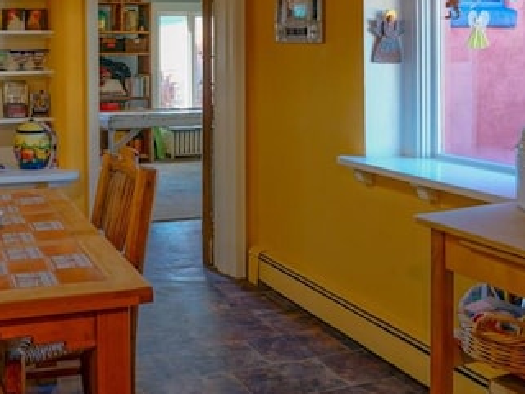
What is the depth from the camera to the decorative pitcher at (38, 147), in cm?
381.8
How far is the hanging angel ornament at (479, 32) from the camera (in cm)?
294.9
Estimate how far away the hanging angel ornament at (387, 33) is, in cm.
323.0
